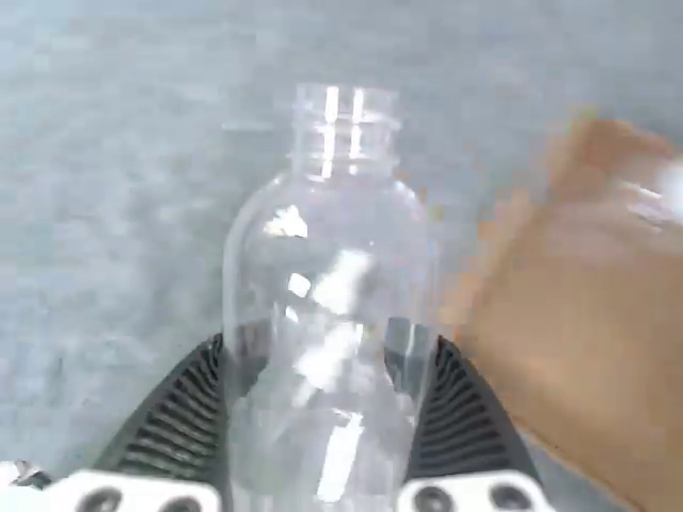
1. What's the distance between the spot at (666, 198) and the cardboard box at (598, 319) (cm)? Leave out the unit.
8.0
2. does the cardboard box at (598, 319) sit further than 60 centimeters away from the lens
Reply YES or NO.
NO
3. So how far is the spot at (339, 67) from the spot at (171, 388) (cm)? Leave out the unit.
25.4
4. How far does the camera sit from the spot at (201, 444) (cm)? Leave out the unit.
8.6
